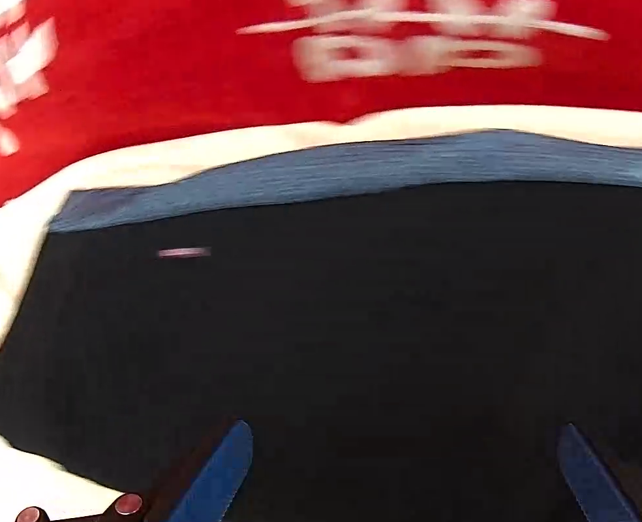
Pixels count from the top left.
The distance between the camera and the spot at pixel x=273, y=208 comes out to 10 inches.
The spot at pixel x=500, y=217 lies at a distance from the spot at pixel x=330, y=485 of about 7 inches.
The picture puts the spot at pixel x=357, y=373 at a depth of 8 inches.
